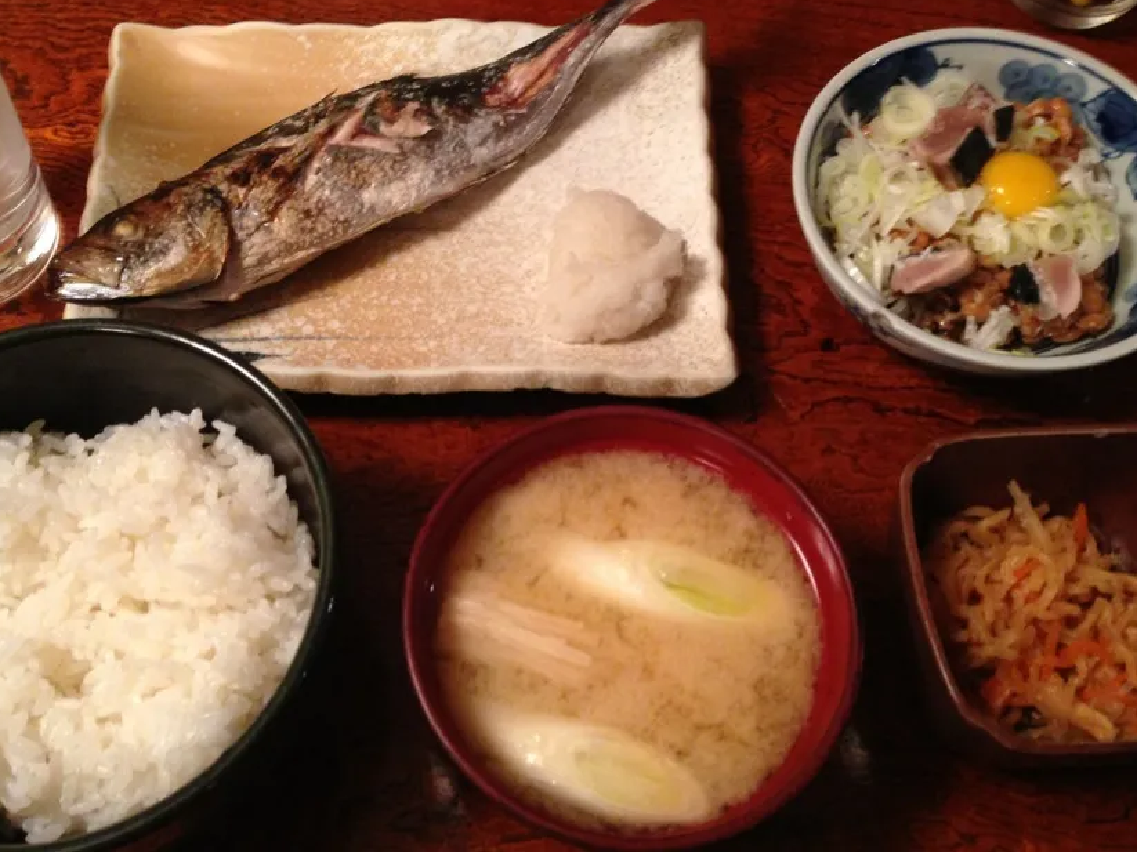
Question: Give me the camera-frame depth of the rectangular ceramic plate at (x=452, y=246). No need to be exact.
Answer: about 0.52 metres

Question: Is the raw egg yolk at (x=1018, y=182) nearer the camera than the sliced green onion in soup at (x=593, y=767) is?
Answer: no

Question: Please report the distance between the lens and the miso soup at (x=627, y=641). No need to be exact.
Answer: about 0.42 metres

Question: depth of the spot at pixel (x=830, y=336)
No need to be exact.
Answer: about 0.51 metres

